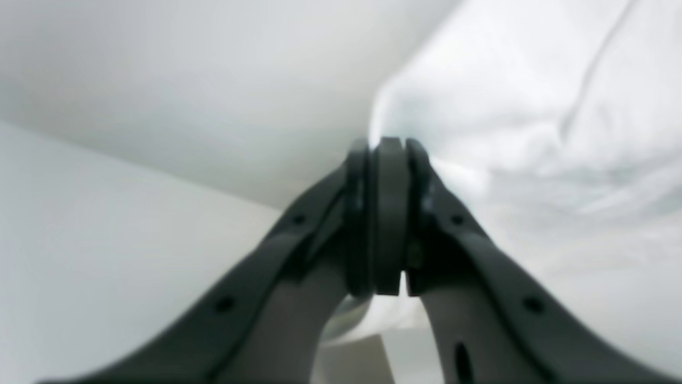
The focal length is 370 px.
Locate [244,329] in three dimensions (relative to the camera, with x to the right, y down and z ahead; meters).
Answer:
(-0.015, 0.022, 0.061)

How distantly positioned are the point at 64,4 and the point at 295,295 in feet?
1.92

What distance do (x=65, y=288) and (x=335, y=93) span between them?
0.49 m

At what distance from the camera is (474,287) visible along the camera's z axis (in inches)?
2.77

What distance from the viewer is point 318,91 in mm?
632

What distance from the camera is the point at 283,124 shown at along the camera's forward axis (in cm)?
68.9

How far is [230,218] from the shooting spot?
0.80m

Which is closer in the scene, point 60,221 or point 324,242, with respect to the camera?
point 324,242

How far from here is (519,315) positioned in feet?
0.19

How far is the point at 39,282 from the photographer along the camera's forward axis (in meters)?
0.54

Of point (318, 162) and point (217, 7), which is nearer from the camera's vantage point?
point (217, 7)

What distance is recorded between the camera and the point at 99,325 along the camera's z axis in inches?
21.90

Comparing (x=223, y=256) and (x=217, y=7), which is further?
(x=223, y=256)

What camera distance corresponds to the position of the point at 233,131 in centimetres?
69.2

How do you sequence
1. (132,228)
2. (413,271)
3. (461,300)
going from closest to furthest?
(461,300)
(413,271)
(132,228)

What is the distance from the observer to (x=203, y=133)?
2.265ft

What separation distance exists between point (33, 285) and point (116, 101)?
0.29 meters

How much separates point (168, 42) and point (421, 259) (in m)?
0.56

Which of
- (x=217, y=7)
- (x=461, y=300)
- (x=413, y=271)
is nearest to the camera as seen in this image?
(x=461, y=300)

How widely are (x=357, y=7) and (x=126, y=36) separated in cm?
31.7

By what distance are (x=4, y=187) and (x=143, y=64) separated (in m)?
0.27

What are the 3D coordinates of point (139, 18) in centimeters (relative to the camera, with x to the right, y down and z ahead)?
(-26.5, -23.0, 51.1)

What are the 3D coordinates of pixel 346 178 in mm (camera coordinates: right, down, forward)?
(2, -4, 101)
